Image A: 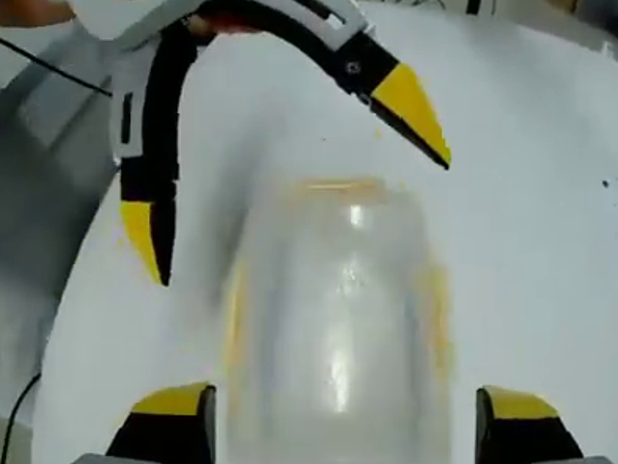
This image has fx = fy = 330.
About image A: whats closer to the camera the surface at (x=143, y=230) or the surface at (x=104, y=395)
the surface at (x=143, y=230)
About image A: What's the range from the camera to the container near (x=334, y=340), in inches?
~8.9 inches
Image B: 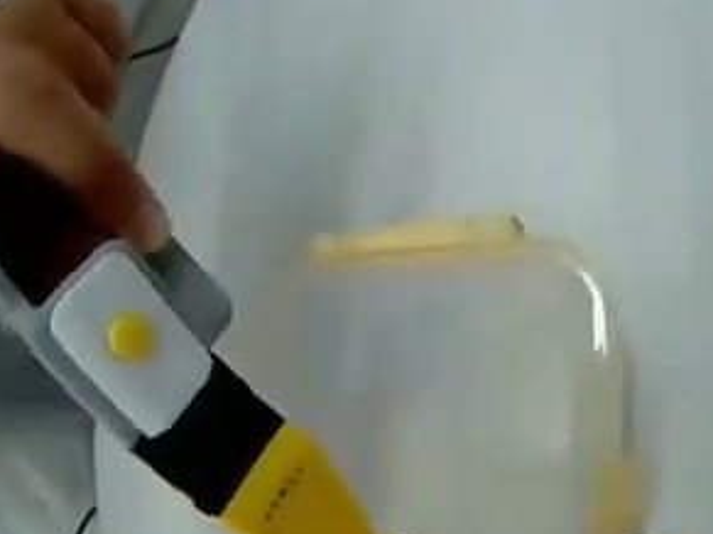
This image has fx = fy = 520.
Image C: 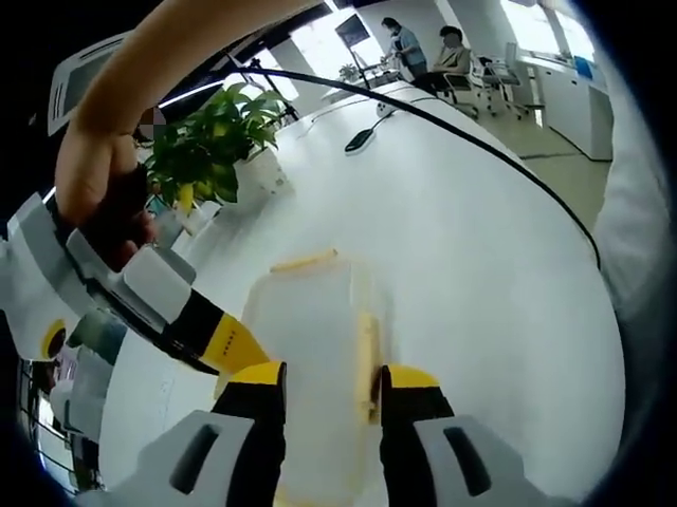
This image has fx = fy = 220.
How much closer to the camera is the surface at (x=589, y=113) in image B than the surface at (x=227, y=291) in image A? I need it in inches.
2.4 inches
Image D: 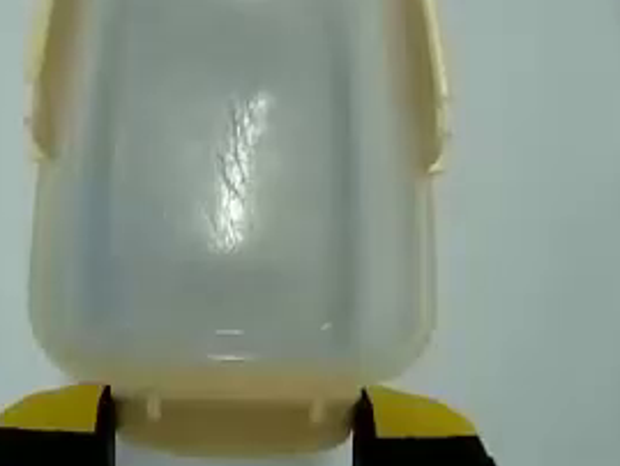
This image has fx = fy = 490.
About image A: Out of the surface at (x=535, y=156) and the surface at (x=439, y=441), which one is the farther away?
the surface at (x=535, y=156)
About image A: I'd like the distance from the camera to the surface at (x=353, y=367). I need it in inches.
~8.5 inches
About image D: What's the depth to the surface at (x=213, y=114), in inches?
~6.9 inches
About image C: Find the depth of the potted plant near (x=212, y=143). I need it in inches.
~13.6 inches
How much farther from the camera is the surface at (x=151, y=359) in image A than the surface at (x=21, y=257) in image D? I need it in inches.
2.2 inches
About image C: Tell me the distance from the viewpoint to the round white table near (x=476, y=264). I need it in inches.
~7.1 inches
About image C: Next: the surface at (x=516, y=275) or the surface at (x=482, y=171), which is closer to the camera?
the surface at (x=516, y=275)
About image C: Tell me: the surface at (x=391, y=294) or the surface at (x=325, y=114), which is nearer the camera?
the surface at (x=391, y=294)
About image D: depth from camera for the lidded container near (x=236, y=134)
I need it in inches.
~6.9 inches
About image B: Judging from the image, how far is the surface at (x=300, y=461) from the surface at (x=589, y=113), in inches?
~7.0 inches
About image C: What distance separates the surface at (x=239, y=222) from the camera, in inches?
~20.6 inches
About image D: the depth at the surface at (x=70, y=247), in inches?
~6.3 inches
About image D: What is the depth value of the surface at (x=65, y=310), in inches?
~6.3 inches
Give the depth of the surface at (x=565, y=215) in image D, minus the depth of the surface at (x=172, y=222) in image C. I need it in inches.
-78.7 inches
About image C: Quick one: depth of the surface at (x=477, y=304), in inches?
~6.3 inches
